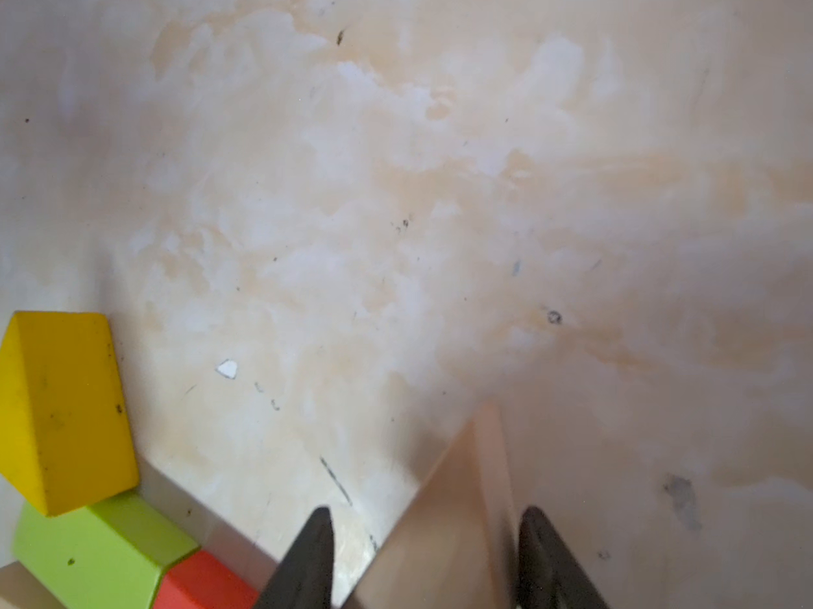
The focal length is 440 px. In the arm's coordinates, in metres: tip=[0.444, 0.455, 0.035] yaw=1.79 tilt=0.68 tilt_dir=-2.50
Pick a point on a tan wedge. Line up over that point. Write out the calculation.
Tan wedge: at (440, 567)
Where the gripper would land: (415, 539)
Offset right in the image: about 0.008 m
Offset up in the image: about -0.001 m
Image right, in the arm's axes = (cos(yaw), sin(yaw)) = (cos(1.79), sin(1.79)) = (-0.217, 0.976)
Image up, in the arm's axes = (-sin(yaw), cos(yaw)) = (-0.976, -0.217)
Move = offset right * image right + offset up * image up = 0.008 * (-0.217, 0.976) + (-0.001) * (-0.976, -0.217) = (-0.001, 0.008) m
Goal = tip + move = (0.444, 0.455) + (-0.001, 0.008) = (0.443, 0.463) m
Distance to move = sqrt((-0.001)^2 + 0.008^2) = 0.008 m
Lined up before moving (within 0.02 m)? 0.008 < 0.02, so yes
